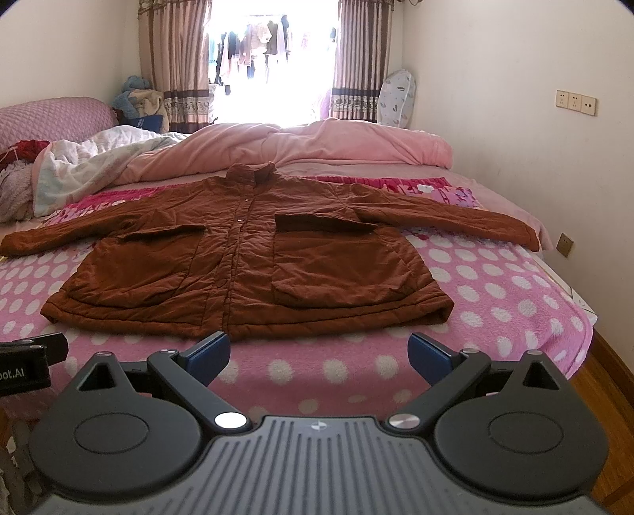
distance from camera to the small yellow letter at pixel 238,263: Can't see any small yellow letter.
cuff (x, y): 529,238
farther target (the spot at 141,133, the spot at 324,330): The spot at 141,133.
